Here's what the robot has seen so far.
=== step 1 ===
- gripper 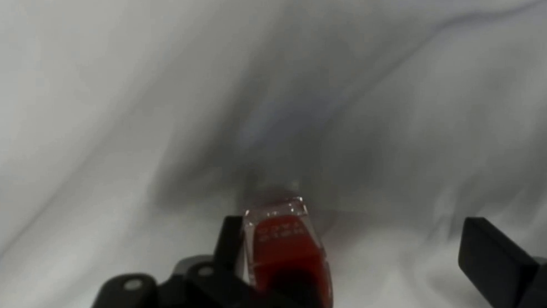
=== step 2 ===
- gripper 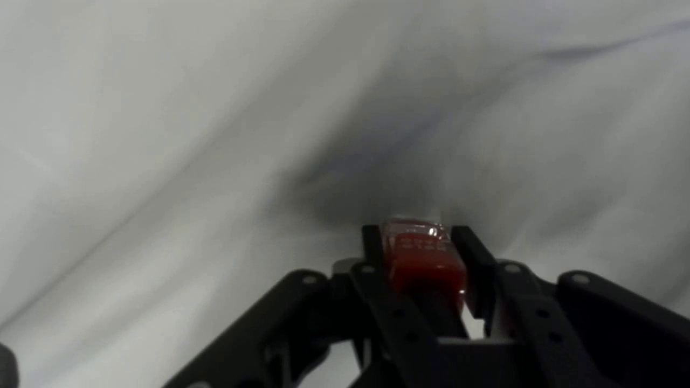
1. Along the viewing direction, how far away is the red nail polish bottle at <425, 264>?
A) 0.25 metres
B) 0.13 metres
B)
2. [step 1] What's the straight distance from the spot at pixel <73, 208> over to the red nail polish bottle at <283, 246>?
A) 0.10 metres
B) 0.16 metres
A)
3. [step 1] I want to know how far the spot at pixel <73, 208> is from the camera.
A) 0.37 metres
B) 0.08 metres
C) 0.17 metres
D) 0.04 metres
C)
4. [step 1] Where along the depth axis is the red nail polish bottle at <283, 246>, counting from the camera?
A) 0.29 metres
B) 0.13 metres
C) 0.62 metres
B)
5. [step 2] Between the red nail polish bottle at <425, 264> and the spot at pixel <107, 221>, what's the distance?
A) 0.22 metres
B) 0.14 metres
B)
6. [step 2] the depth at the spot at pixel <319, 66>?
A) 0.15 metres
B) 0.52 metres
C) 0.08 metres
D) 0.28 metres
A)
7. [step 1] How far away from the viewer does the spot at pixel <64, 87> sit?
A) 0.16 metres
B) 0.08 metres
A)
